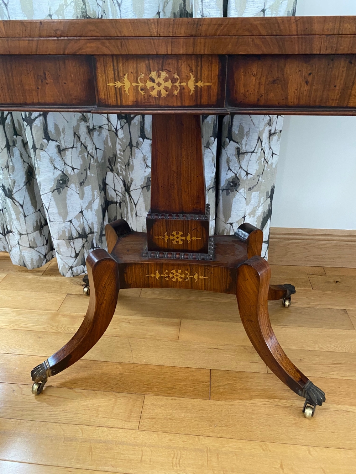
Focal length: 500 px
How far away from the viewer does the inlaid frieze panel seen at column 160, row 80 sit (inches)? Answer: 43.3 inches
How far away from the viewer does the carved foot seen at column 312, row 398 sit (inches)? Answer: 52.8 inches
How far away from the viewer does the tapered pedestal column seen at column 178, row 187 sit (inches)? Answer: 55.3 inches
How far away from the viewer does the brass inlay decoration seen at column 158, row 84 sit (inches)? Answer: 43.4 inches
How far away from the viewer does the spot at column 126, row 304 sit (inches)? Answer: 71.1 inches
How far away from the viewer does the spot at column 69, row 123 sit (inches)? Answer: 66.5 inches
